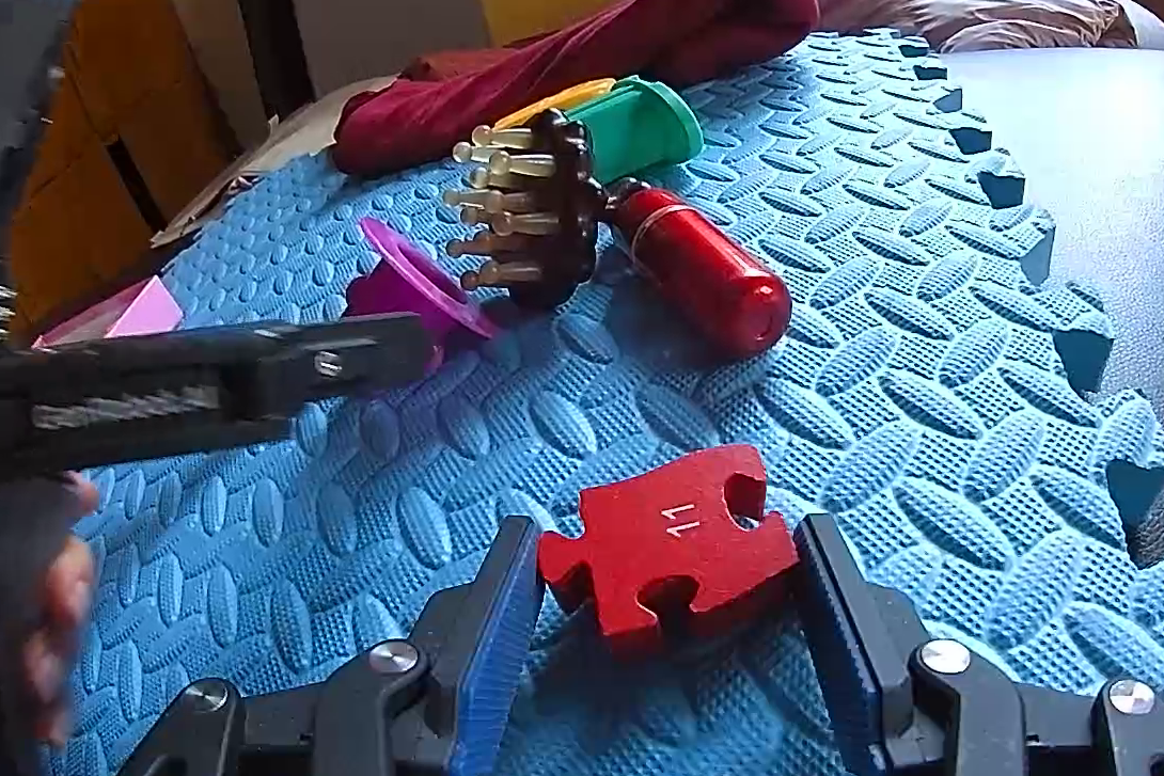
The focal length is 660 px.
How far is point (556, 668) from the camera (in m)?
0.120
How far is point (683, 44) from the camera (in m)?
0.334
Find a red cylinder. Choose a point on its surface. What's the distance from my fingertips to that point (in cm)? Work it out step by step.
Where the fingertips would meet: pixel (670, 538), depth ≈ 12.9 cm
Red cylinder: pixel (730, 298), depth ≈ 16.4 cm
Ahead = object depth − fingertip depth = 16.4 − 12.9 = 3.5 cm
Right of the fingertips ≈ 1.5 cm
Down from the fingertips ≈ -5.1 cm
Total distance = √(ahead² + right² + down²) = √(3.5² + 1.5² + (-5.1)²) = 6.4 cm
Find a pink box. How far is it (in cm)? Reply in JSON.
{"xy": [143, 307], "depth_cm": 27.5}
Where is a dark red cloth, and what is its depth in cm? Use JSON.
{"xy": [742, 3], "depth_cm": 31.8}
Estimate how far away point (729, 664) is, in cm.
11.3
